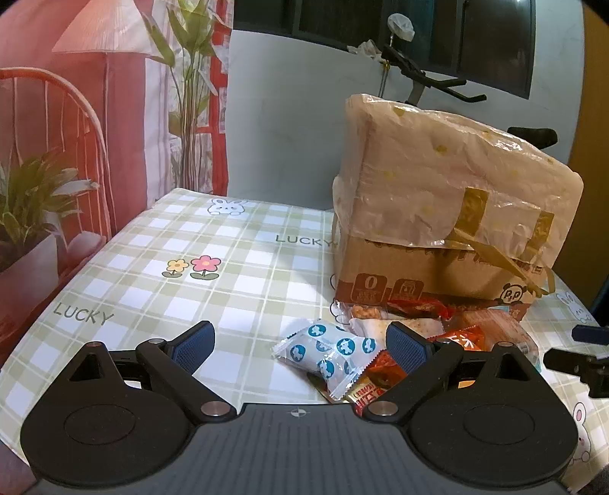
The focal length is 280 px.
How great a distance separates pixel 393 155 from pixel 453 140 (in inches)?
2.28

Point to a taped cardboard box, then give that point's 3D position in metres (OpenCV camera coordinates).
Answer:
(449,213), at (0.144, -0.041, 0.243)

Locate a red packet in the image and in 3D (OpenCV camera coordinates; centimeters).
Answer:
(373,385), at (6.6, 11.4, 22.8)

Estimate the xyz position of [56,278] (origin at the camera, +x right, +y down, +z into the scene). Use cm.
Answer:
(-36.5, 3.3, 30.9)

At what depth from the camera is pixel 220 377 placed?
0.753 ft

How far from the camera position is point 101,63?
0.917ft

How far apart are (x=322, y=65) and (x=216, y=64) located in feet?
2.659

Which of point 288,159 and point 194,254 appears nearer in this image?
point 194,254

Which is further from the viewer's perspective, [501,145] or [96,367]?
[501,145]

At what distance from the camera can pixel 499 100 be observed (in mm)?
990

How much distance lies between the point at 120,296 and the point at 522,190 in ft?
1.517

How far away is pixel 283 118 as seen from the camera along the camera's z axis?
1.231 m

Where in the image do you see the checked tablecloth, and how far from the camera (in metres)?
[190, 282], 0.330 metres

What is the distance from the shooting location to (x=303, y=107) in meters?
1.264

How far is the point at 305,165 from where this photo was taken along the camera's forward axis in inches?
57.66

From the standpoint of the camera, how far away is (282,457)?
0.147 feet

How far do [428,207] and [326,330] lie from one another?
5.81 inches

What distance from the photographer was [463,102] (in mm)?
1156

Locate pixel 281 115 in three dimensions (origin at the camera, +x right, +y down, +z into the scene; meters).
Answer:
(-0.082, -0.663, 1.213)

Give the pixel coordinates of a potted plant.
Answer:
[27,213]

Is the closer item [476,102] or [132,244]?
[132,244]
